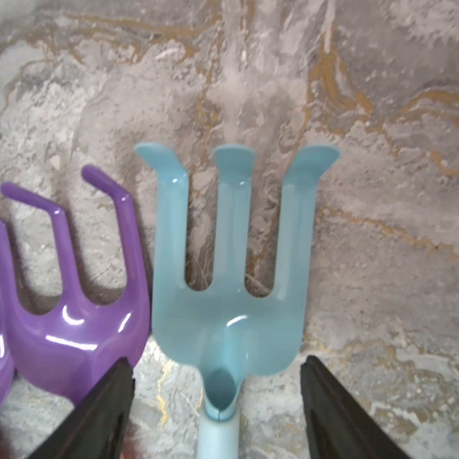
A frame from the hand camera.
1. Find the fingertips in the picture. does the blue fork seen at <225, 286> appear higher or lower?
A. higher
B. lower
A
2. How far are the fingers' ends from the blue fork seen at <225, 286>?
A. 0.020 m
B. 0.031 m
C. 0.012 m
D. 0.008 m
B
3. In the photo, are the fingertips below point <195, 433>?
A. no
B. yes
A
